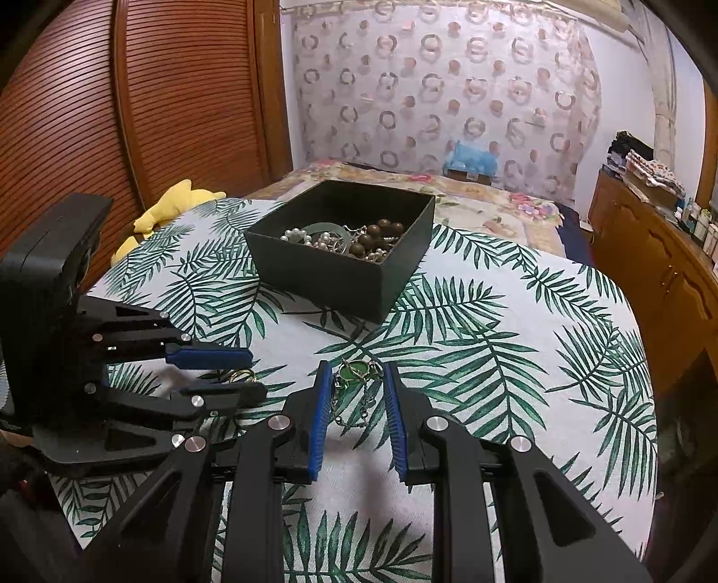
* **the spot at pixel [396, 385] z-depth:** 103 millimeters
* **the spot at pixel [210, 354] depth:** 159 millimeters
* **camera range to the spot at pixel [421, 294]:** 229 millimeters
* **deeper object, the spot at pixel [515, 197] vs the spot at pixel [581, 231]:** The spot at pixel [515, 197]
* **the spot at pixel [217, 173] distance from viewpoint:** 1018 millimeters
* **the spot at pixel [265, 381] depth from viewpoint:** 176 millimeters
* **d(the spot at pixel [421, 294], the spot at pixel [581, 231]):** 1215 millimeters
